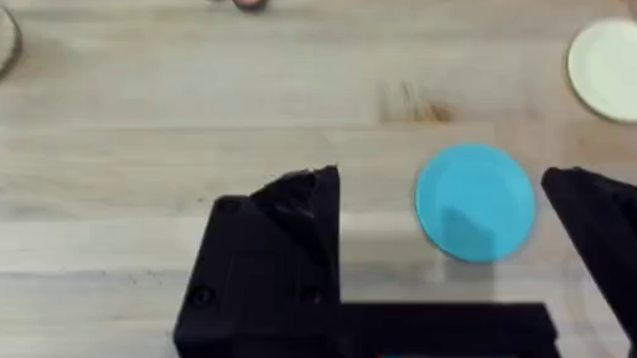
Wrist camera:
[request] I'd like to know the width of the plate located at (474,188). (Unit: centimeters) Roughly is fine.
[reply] 11 cm
